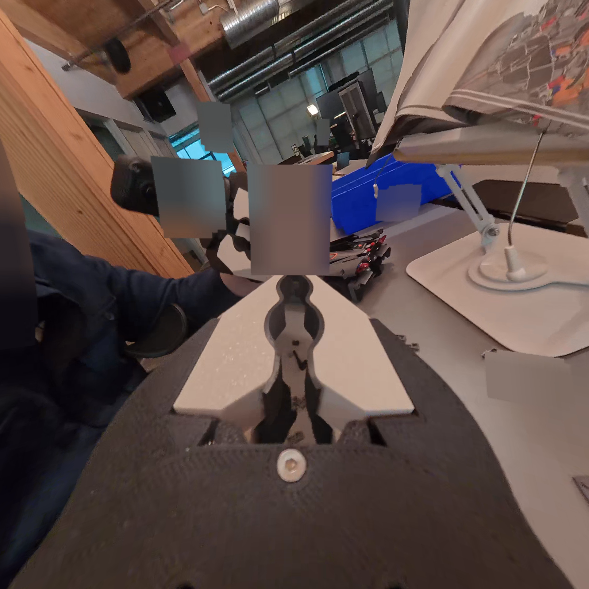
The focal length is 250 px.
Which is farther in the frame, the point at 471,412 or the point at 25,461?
the point at 25,461

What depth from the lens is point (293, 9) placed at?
3.709 metres

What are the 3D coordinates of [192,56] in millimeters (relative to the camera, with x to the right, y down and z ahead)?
(-1697, -3975, 4124)

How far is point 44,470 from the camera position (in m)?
0.231

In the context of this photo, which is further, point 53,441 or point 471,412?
point 53,441

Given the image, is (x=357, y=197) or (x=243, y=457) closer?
(x=243, y=457)

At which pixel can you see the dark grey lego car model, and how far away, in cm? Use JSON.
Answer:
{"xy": [360, 258], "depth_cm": 34.5}

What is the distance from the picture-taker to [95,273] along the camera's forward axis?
0.377 meters

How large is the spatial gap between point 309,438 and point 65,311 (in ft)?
1.058

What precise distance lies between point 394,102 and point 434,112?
0.208m

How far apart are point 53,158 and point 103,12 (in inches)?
183.74

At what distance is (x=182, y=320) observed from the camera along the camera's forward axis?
1.298ft

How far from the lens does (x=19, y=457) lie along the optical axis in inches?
8.63

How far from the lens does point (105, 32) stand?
350.5 centimetres

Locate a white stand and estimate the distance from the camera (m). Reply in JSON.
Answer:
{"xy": [478, 274], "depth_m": 0.307}

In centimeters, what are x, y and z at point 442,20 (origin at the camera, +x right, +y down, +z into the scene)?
(17.4, -32.2, 29.0)

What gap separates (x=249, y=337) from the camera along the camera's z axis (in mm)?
86

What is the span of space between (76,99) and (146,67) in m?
1.760

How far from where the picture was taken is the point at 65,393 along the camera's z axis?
28.0cm
